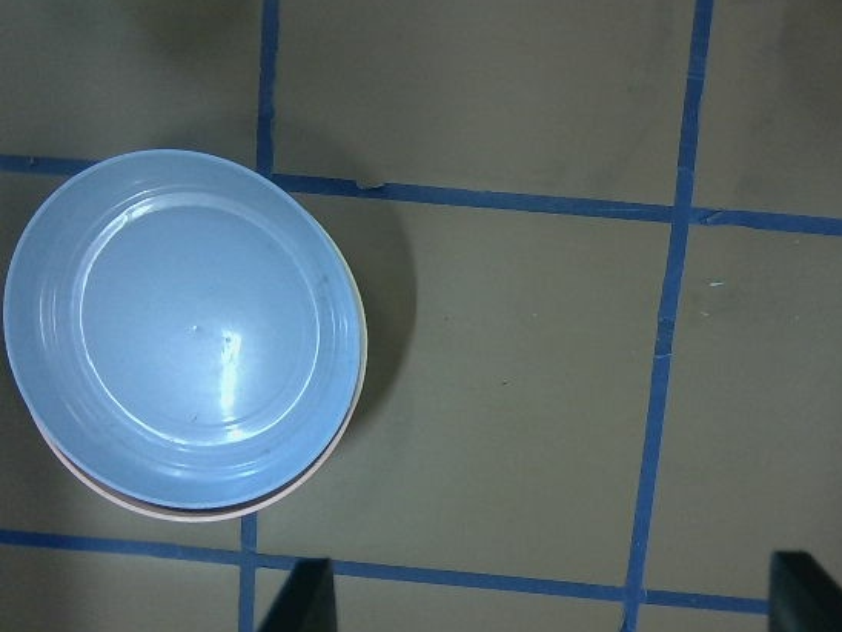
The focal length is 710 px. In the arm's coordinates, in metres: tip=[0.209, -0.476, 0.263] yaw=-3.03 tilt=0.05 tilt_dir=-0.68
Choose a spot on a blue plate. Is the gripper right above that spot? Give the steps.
Blue plate: pixel (186, 322)
Spot straight below the gripper: (530, 372)
Error right in the picture ≈ -0.206 m
Error up in the picture ≈ 0.036 m
Picture right, in the arm's axes = (cos(yaw), sin(yaw)) = (cos(-3.03), sin(-3.03)) = (-0.994, -0.111)
Picture up, in the arm's axes = (-sin(yaw), cos(yaw)) = (0.111, -0.994)
Move = error right × picture right + error up × picture up = -0.206 × (-0.994, -0.111) + 0.036 × (0.111, -0.994) = (0.209, -0.013) m
Target = tip + move = (0.209, -0.476) + (0.209, -0.013) = (0.418, -0.489) m
Length of the move = √(0.209² + (-0.013)²) = 0.209 m
Lined up (within 0.02 m)? 0.209 ≥ 0.02, so no
